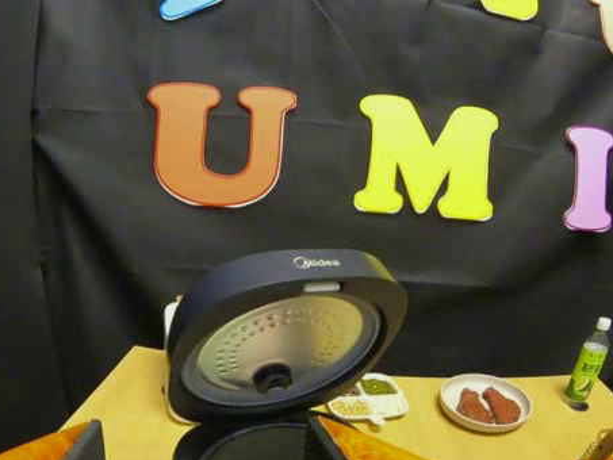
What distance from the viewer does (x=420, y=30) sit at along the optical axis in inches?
34.64

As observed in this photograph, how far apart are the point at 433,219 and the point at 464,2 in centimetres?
61.2

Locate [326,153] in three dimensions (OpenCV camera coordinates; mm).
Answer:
(47, -187, 922)

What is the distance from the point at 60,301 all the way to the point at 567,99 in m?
1.379

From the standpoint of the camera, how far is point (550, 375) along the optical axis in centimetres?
97.3

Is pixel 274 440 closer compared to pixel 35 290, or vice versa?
pixel 274 440

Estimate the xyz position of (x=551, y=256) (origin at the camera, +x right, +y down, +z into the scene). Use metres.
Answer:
(0.617, 0.066, 0.952)

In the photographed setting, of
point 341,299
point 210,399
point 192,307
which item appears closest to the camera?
point 192,307

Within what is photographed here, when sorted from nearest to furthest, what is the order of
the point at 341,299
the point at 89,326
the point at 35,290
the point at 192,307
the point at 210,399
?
the point at 192,307 → the point at 341,299 → the point at 210,399 → the point at 35,290 → the point at 89,326

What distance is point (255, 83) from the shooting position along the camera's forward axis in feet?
2.879

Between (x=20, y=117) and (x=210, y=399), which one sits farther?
(x=20, y=117)

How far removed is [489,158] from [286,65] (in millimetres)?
522

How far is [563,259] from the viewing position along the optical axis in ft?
3.129

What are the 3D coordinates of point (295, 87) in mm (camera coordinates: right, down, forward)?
(-14, -349, 889)

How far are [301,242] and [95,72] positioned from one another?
0.630 m

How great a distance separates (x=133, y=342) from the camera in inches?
37.08

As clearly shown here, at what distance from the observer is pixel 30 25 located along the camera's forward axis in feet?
2.342

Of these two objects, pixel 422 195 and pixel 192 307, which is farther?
pixel 422 195

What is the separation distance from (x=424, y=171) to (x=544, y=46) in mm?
527

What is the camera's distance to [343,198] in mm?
945

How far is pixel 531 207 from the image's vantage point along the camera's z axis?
0.951 metres

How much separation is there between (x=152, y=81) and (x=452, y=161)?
69.7 cm

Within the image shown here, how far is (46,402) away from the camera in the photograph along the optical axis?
0.862 meters
